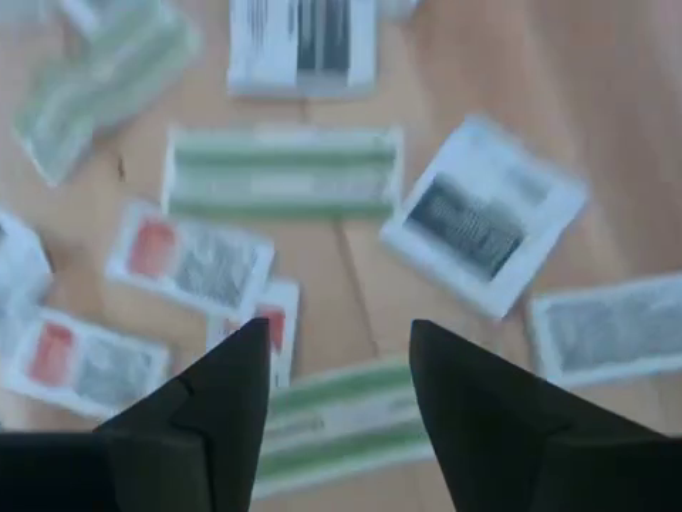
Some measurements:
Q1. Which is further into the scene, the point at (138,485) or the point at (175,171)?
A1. The point at (175,171).

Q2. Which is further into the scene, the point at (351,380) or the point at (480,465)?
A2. The point at (351,380).

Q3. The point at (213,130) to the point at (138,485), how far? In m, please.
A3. ~0.155 meters.

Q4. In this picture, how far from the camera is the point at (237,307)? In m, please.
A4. ~0.164 meters.

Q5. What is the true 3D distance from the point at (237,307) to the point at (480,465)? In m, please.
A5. ~0.107 meters.

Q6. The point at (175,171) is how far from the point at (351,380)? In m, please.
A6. ~0.101 meters.

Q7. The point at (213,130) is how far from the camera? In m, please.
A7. ~0.174 meters.

